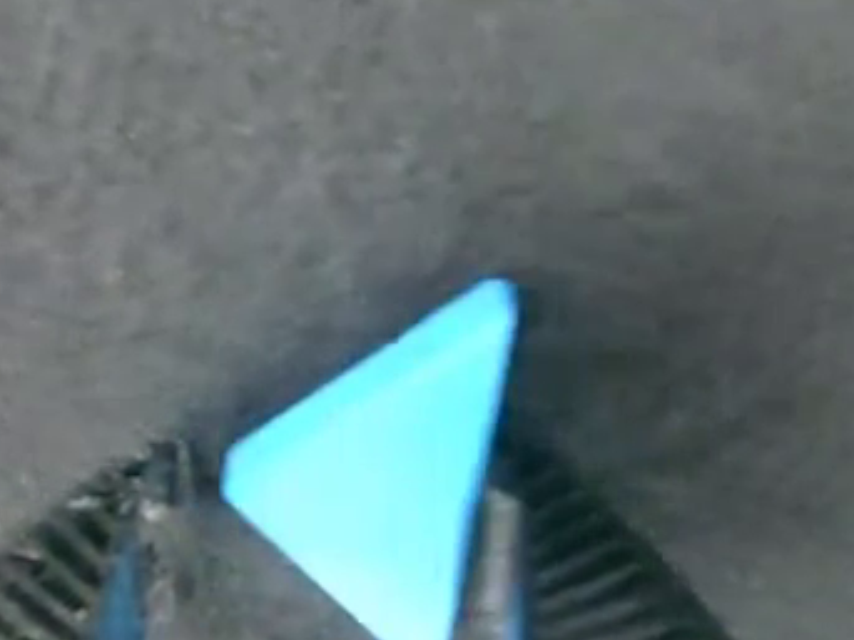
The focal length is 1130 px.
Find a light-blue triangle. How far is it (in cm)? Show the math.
Pixel: (359, 481)
Edges: (247, 436), (482, 483)
Span in pixels = √((482 − 247)² + (483 − 436)²) = 240 px
Physical span ≈ 2.3 cm
Distance = focal length × physical span ÷ span in pixels = 1130 × 2.3 ÷ 240 = 10.8 cm
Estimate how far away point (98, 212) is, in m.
0.10
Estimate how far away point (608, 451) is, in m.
0.11
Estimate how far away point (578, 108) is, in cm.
9.0
